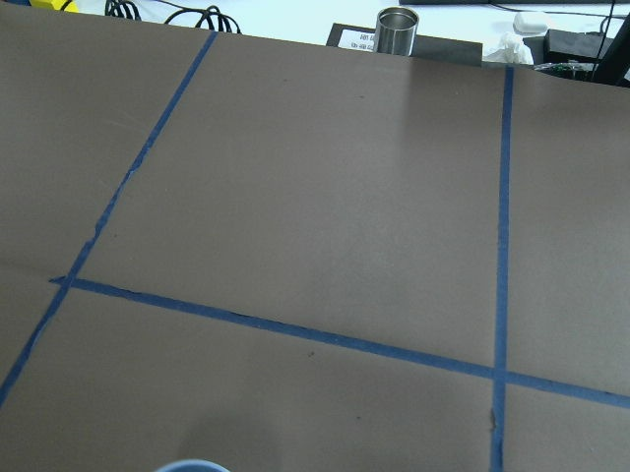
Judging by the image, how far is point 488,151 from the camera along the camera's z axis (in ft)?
1.693

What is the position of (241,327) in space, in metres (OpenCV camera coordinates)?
(-0.066, 0.083, 0.406)

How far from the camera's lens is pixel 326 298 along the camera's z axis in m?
0.421

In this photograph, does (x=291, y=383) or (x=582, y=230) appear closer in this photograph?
(x=291, y=383)

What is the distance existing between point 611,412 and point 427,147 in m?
0.309

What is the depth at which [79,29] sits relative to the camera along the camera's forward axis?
63.9 cm

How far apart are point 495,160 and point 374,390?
0.293 m

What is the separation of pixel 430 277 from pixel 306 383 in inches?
5.99

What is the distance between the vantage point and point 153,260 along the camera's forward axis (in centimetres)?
44.3

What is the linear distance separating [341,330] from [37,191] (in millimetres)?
357

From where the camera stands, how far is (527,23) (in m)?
0.793

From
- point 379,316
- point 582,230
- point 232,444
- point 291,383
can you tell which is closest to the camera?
point 232,444

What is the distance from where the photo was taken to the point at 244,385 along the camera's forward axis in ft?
1.242

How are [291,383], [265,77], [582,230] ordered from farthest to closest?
[265,77], [582,230], [291,383]

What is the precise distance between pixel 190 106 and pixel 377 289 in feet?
1.063

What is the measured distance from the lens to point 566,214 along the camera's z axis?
18.51 inches

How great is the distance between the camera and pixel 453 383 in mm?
380

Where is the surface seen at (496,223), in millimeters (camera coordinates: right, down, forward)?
(184, -11, 465)

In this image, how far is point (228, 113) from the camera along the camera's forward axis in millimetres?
549

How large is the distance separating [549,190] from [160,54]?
512mm

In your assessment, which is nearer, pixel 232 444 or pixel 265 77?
pixel 232 444

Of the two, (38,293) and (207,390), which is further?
(38,293)

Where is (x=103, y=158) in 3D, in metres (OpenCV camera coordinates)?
(-0.239, -0.085, 0.512)
